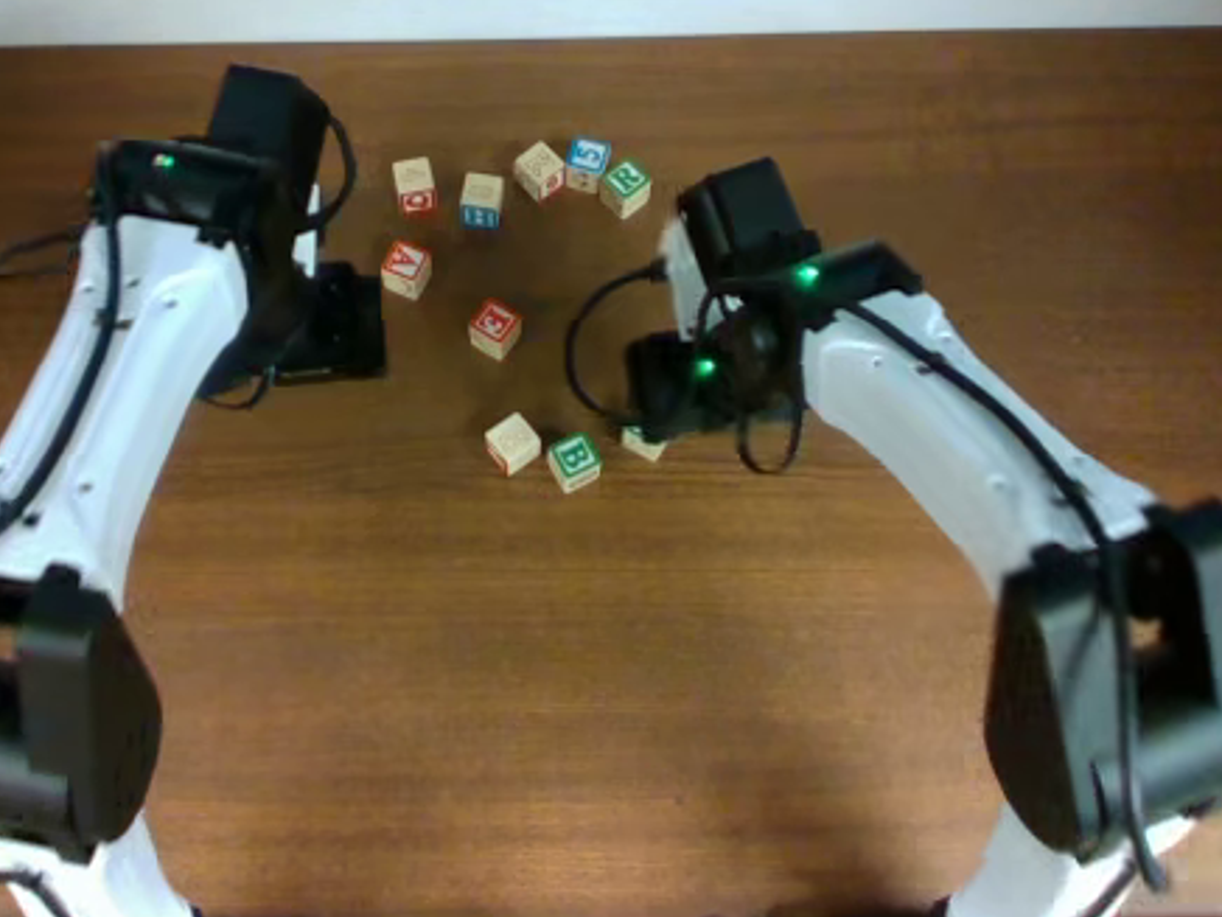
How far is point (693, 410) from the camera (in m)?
0.799
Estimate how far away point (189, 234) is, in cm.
54.7
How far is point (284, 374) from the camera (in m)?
0.740
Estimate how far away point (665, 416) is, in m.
0.794
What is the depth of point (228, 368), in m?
0.737
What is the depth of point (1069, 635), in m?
0.458
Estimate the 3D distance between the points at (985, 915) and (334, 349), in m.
0.460
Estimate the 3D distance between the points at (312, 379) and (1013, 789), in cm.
43.1
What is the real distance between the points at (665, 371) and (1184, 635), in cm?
35.4
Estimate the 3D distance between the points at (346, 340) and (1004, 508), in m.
0.382
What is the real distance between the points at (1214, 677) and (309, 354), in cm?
47.9
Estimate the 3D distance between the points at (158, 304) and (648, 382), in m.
0.373
